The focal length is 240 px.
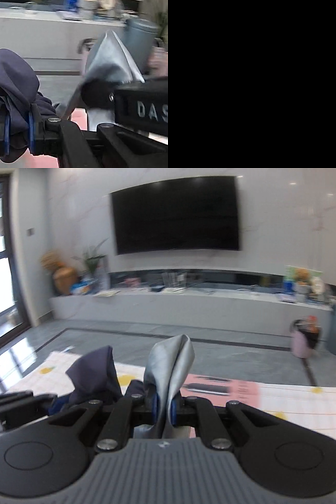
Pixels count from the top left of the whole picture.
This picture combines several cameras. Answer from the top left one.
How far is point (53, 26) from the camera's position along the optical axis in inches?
64.69

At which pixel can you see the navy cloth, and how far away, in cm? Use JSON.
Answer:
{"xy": [16, 83], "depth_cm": 13.8}

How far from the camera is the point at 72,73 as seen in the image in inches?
64.61

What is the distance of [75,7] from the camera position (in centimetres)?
185.0

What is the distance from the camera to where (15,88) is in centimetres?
13.2

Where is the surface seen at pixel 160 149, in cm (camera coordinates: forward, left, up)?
(8.7, -3.0, -2.5)

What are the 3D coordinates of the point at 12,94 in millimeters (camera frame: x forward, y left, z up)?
(131, 40, -6)

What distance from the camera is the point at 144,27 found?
5.527 ft

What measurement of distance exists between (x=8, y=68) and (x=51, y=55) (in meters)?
1.63

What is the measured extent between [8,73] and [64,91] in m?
1.29

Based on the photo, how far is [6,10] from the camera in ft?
5.34

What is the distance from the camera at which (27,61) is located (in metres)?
1.65

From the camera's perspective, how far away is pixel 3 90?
0.428ft

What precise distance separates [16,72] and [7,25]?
4.949ft
